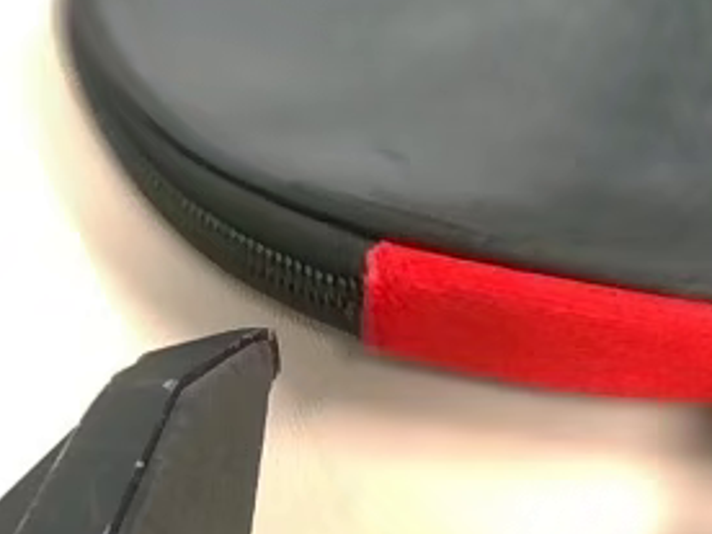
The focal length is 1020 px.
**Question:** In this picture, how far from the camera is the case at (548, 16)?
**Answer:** Somewhere near 5.7 inches.

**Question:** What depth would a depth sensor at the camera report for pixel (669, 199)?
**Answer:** Approximately 4.6 inches.

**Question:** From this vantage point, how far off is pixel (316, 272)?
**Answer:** Roughly 4.8 inches.

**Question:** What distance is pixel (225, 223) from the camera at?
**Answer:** Roughly 5.0 inches.

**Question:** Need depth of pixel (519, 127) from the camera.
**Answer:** 5.2 inches from the camera.

